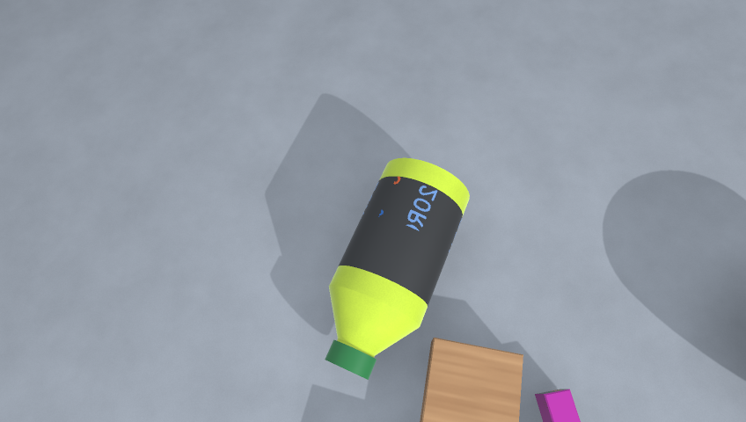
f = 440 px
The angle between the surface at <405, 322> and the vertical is 28°.
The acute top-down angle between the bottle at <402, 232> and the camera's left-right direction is 66°.
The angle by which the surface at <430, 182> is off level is 11°.
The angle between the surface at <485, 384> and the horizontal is 0°.
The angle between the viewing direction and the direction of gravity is 23°.
